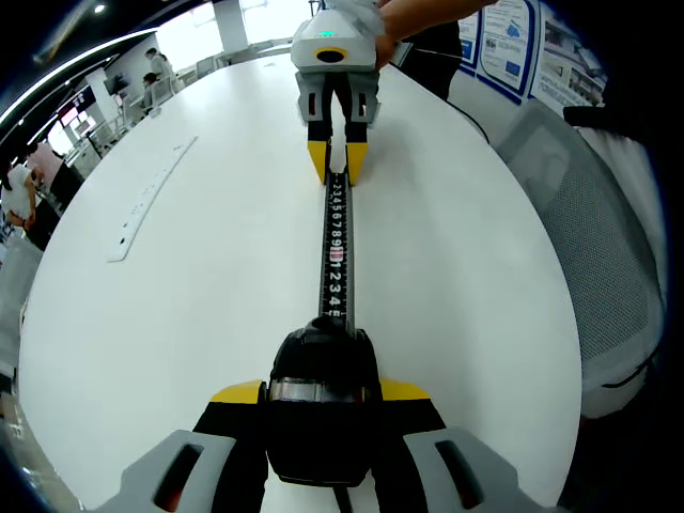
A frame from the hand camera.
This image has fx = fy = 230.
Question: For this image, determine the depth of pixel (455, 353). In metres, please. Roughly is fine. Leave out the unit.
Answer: 0.15

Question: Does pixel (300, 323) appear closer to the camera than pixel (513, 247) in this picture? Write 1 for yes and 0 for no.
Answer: 1

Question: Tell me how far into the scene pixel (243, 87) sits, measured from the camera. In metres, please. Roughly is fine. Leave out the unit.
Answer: 0.52

